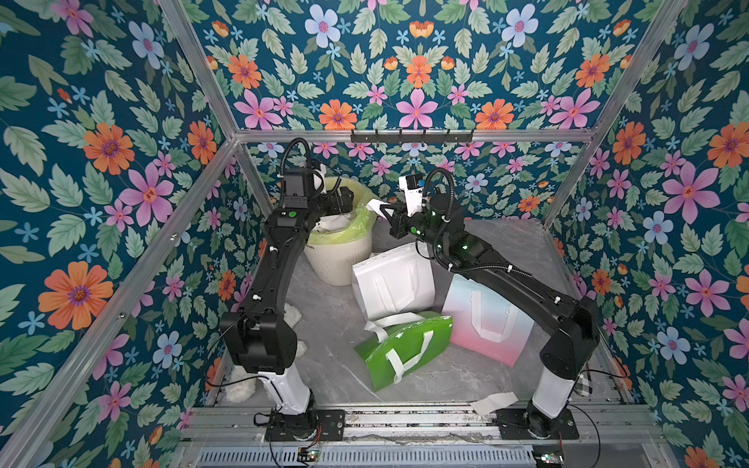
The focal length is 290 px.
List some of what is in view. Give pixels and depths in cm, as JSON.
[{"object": "green white tote bag", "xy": [399, 345], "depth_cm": 68.3}, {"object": "aluminium front base rail", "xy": [377, 428], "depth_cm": 76.4}, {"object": "white perforated cable tray", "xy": [327, 456], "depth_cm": 71.4}, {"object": "black hook rack", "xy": [354, 138], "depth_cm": 93.5}]
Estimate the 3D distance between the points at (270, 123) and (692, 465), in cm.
145.5
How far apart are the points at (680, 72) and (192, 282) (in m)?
1.36
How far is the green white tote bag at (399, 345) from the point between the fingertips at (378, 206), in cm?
34.5
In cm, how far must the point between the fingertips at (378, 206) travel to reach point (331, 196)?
12.4
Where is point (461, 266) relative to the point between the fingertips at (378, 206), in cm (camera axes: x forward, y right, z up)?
-14.6, 17.6, -14.3
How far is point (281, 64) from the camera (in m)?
0.80
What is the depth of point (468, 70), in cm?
80.9
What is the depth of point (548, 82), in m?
0.84
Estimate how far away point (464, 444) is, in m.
0.73
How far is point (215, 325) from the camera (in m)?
0.90
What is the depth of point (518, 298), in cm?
50.9
